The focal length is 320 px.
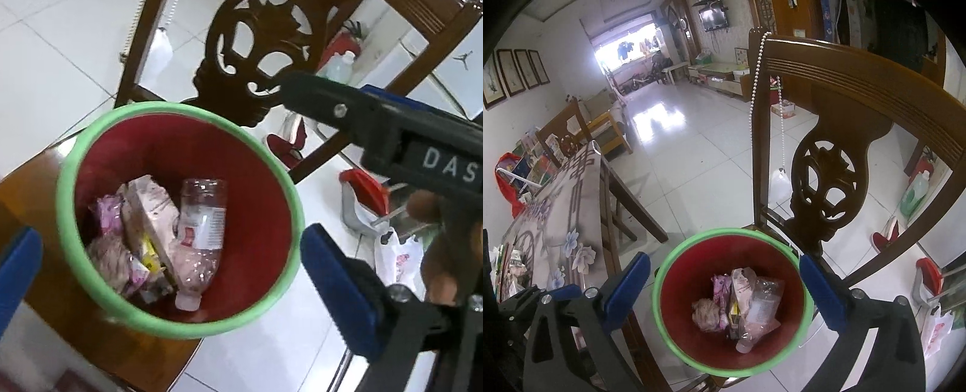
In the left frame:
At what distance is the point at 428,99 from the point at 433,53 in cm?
94.5

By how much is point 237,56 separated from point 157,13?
14.1cm

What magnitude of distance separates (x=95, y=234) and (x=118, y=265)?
7.4 centimetres

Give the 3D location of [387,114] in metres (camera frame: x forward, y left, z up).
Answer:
(0.089, -0.046, 0.022)

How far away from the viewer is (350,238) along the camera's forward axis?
4.377ft

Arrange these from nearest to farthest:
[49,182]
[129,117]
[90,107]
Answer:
[129,117]
[49,182]
[90,107]

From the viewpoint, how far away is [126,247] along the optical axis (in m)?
0.41

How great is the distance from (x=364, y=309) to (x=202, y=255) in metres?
0.31

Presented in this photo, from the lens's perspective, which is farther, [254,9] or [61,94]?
[61,94]

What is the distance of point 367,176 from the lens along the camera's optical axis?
1361 millimetres

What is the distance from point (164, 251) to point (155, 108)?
0.18m

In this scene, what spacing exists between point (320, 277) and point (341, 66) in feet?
4.78

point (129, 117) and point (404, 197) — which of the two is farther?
point (404, 197)

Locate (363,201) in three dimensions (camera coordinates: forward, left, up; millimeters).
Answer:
(1375, -552, -41)

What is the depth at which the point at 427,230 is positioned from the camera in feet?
4.42

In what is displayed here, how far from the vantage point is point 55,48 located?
1.00 metres

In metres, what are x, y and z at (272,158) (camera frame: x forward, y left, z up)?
(0.368, -0.037, 0.042)

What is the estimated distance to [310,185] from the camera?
52.65 inches

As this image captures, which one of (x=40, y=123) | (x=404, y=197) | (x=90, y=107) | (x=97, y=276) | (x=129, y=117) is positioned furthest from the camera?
(x=404, y=197)

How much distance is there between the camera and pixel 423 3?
29.5cm

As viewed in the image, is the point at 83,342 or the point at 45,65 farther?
the point at 45,65

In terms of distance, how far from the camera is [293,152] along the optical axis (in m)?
1.28

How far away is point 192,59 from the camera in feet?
4.35
